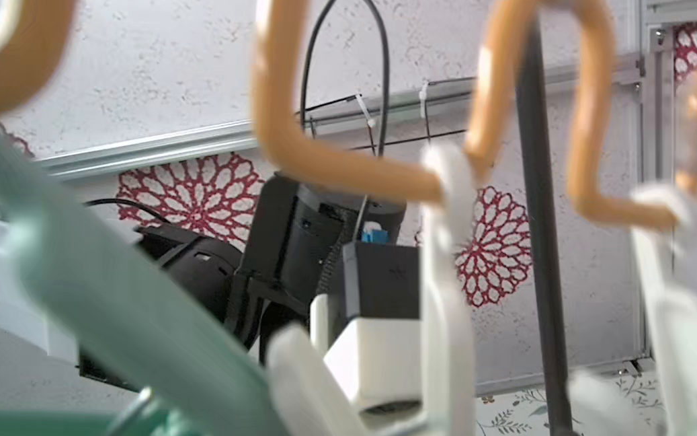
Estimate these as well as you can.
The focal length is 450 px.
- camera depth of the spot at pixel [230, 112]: 59 centimetres
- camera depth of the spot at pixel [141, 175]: 64 centimetres
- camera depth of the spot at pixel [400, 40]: 53 centimetres
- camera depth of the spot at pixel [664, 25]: 44 centimetres
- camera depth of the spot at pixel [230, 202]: 64 centimetres
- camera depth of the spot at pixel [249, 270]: 23 centimetres
